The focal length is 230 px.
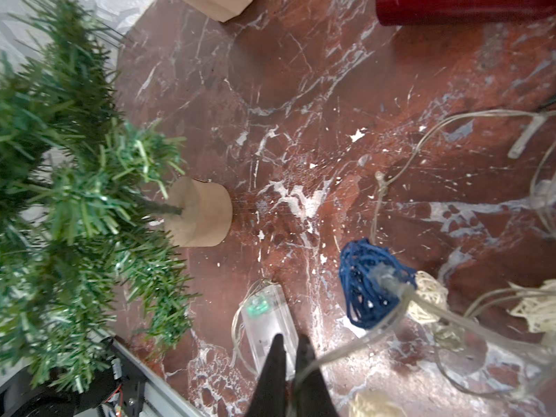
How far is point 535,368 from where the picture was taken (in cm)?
12.8

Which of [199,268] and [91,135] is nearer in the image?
[91,135]

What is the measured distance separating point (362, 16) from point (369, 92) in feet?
0.241

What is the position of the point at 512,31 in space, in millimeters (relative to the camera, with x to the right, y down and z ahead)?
(157, -110, 150)

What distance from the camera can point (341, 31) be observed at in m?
0.233

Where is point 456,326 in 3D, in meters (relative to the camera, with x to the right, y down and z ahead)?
(0.121, 0.074, 0.152)

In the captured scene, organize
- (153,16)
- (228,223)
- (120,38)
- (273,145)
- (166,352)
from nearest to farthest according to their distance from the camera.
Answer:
(273,145) < (228,223) < (166,352) < (153,16) < (120,38)

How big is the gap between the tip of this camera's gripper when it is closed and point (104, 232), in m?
0.116

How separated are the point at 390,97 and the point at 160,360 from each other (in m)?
0.461

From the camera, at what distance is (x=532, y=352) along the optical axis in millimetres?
129

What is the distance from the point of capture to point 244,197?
29.7 cm

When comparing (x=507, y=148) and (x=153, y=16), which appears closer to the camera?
(x=507, y=148)

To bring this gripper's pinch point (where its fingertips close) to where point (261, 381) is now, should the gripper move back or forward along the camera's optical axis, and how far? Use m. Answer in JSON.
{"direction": "back", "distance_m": 0.025}

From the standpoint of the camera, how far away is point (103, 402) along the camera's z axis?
42.2cm

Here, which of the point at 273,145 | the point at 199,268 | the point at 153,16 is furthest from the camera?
the point at 153,16

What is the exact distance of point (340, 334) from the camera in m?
0.203

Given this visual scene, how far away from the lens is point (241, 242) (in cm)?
29.2

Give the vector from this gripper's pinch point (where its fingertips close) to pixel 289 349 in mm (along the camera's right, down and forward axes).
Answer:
(6, 71, 122)

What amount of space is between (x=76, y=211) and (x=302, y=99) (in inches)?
8.47

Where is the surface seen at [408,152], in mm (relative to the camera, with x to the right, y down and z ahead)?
(105, -42, 183)

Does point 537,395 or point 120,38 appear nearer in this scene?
point 537,395

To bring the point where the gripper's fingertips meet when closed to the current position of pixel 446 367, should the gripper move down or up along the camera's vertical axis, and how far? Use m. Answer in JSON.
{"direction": "down", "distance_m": 0.050}

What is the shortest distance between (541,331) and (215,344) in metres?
0.306

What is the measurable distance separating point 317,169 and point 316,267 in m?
0.090

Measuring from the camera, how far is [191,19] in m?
0.429

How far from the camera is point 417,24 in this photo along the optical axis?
187 millimetres

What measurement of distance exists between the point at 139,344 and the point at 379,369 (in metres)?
0.425
